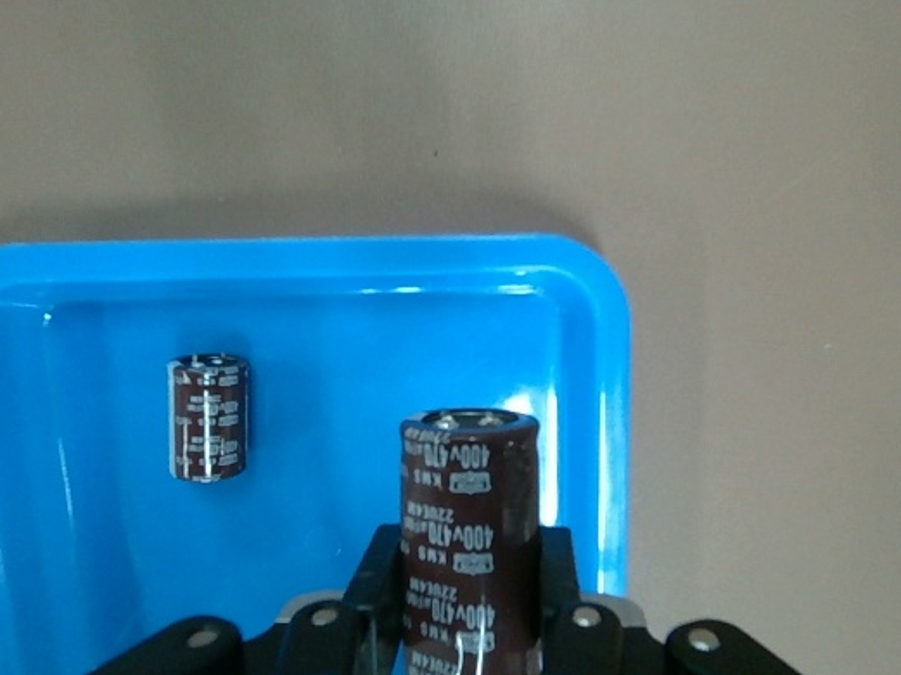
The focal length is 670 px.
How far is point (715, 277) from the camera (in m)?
0.296
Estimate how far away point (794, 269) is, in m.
0.298
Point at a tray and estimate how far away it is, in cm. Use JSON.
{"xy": [90, 547], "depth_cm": 28.9}
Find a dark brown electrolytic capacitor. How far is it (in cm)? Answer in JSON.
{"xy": [471, 457], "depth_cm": 13.2}
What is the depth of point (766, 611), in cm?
32.7
